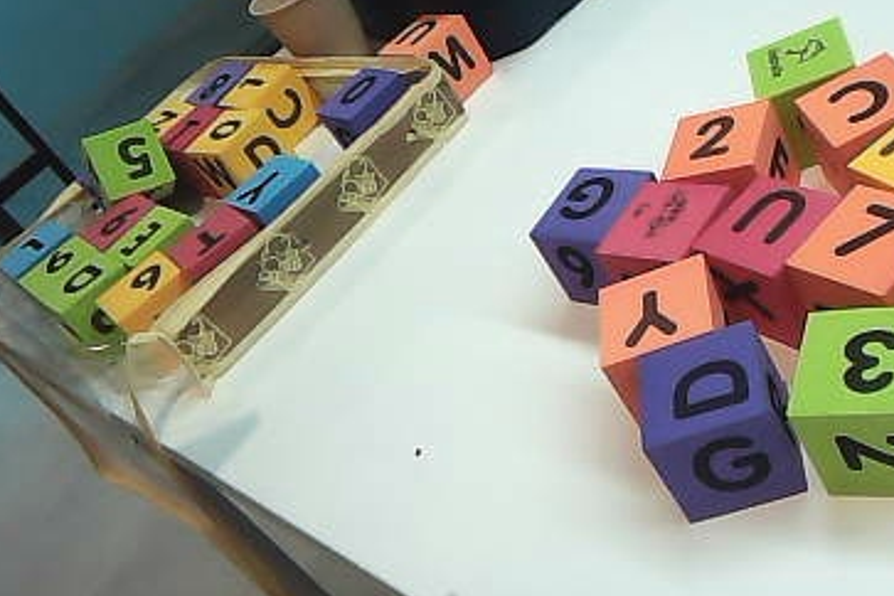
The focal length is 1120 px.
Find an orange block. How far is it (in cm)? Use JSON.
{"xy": [656, 309], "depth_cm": 47.7}
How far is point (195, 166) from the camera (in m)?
0.857
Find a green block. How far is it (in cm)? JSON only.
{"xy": [880, 392], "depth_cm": 39.2}
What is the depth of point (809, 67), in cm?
56.1
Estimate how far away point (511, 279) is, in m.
0.631
